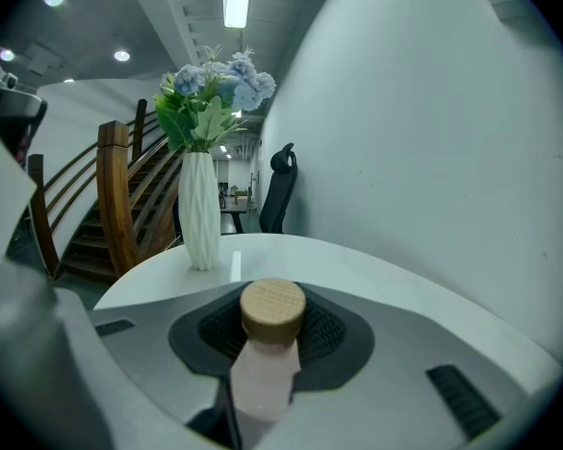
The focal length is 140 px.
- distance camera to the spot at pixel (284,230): 1.41 m
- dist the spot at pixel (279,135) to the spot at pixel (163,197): 1.59 m
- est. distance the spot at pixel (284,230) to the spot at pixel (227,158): 3.00 m
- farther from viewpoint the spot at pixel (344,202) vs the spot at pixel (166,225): The spot at pixel (166,225)
